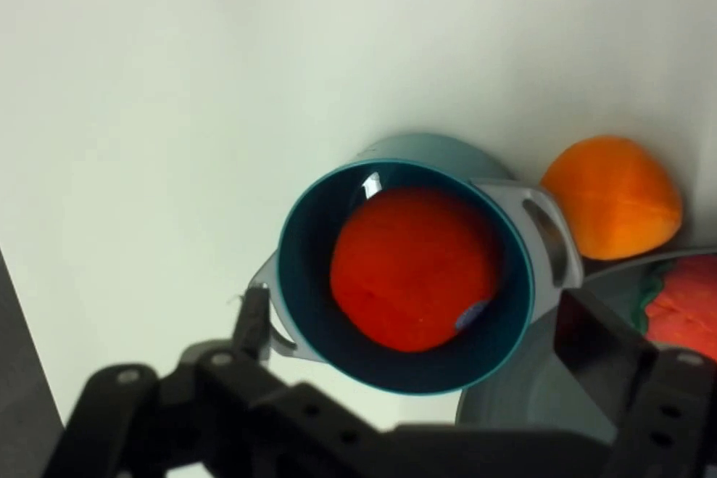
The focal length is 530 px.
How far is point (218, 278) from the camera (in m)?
0.374
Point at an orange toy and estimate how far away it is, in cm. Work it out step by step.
Position in the image: (607, 180)
Endpoints: (583, 140), (646, 251)
Size in pixels = sqrt((646 - 583)**2 + (251 - 140)**2) = 128 px
Actual size ~ 5.5 cm
Distance = focal length * actual size / size in pixels = 530 * 5.5 / 128 = 22.8 cm
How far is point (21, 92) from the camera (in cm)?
37.8
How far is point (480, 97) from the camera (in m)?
0.268
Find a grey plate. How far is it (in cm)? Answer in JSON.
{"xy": [529, 397], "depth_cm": 31.2}
